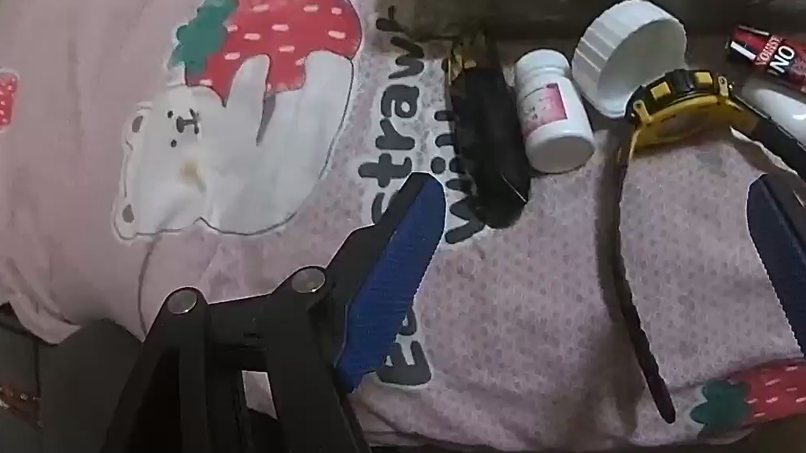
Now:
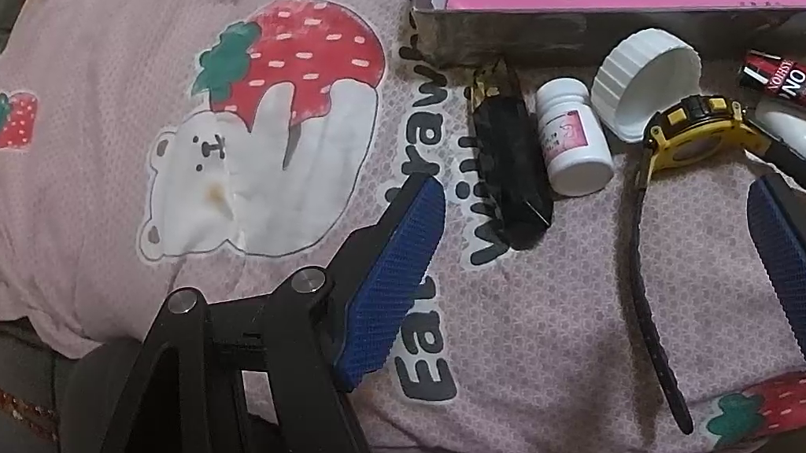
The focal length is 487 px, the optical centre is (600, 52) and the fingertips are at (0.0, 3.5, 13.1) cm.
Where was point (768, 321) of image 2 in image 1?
[755, 305]
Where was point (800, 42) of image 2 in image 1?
[790, 19]
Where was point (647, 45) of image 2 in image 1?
[630, 16]
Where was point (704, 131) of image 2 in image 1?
[688, 107]
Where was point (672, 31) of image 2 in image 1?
[657, 2]
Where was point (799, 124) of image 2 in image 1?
[787, 102]
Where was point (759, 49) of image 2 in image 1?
[748, 24]
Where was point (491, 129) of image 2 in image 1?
[468, 103]
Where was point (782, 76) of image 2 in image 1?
[770, 52]
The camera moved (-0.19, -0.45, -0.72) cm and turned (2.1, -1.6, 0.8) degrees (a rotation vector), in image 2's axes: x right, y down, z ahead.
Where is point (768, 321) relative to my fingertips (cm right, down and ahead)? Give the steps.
Same point in image 1: (755, 305)
Lens distortion: too large to triangulate
Depth by eye: about 16.9 cm
Right of the camera: about 6.9 cm
Down from the camera: about 11.0 cm
Offset = (right, down, depth) - fingertips = (6.9, 11.0, 16.9) - (0.0, 3.5, 13.1) = (6.9, 7.5, 3.8) cm
Between the fingers? no
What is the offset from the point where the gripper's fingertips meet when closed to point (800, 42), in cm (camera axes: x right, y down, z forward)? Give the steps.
Same point in image 1: (790, 19)
Lens distortion: small
Without the rotation = (790, 19) rotated by (-2.1, 1.6, -0.8) degrees = (805, 34)
Disparity in y = 34 - 42 = -8 px, too small to triangulate
Depth by eye: about 23.5 cm
Right of the camera: about 10.3 cm
Down from the camera: about -0.5 cm
Offset = (right, down, depth) - fingertips = (10.3, -0.5, 23.5) - (0.0, 3.5, 13.1) = (10.3, -4.0, 10.4) cm
Between the fingers? no
